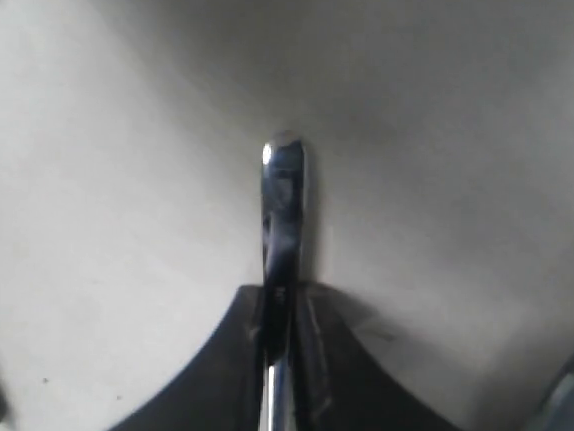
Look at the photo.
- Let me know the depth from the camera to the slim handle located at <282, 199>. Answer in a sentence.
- From the lens, the slim handle located at <282, 199> is about 4.1 inches away.
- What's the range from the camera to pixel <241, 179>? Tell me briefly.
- The distance between the lens and pixel <241, 179> is 4.2 inches.
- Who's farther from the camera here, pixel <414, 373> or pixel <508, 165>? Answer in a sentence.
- Seen from the camera, of pixel <414, 373> and pixel <508, 165> the further one is pixel <414, 373>.
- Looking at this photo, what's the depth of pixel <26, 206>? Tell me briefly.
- The depth of pixel <26, 206> is 4.6 inches.
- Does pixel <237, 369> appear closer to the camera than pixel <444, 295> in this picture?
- yes
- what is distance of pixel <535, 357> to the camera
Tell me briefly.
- Pixel <535, 357> appears at a camera distance of 4.5 inches.
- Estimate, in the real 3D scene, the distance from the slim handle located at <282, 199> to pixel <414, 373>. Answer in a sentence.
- In the real scene, the slim handle located at <282, 199> and pixel <414, 373> are separated by 2.1 inches, point to point.
